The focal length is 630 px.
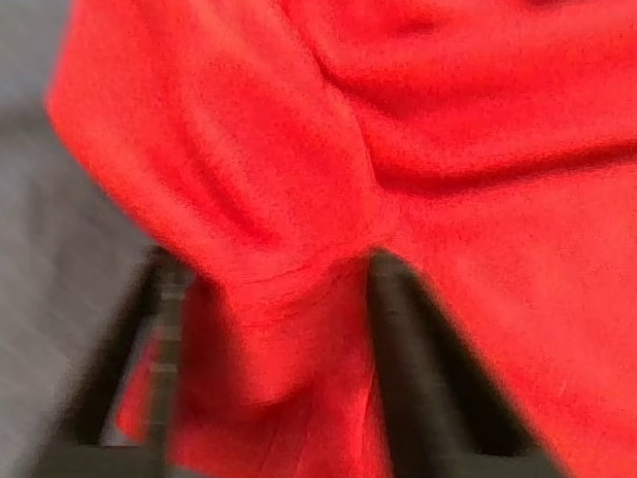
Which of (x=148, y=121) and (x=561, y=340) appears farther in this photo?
(x=561, y=340)

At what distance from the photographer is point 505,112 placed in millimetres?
161

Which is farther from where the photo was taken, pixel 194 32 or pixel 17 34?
pixel 17 34

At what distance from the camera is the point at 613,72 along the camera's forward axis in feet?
0.54

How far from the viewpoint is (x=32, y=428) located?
141 mm

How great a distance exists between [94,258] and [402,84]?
0.09 m

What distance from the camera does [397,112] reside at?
15.7 cm

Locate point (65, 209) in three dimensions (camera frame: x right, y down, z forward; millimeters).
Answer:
(-65, -8, 155)

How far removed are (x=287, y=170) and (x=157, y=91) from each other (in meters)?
0.03

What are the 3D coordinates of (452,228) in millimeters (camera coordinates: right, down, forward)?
(31, -2, 158)

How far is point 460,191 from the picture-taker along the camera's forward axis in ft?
0.52

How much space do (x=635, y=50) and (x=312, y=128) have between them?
0.292ft

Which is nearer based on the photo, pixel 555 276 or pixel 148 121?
pixel 148 121

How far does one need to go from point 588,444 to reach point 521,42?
0.10 metres

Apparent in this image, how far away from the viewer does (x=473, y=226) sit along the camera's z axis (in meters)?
0.16

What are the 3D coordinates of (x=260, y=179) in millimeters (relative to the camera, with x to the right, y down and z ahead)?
(-12, -12, 126)

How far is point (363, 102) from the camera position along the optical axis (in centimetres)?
15.5

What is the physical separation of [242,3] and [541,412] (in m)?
0.12

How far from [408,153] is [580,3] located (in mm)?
55

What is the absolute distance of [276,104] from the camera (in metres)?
0.13

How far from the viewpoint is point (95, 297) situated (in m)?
0.15
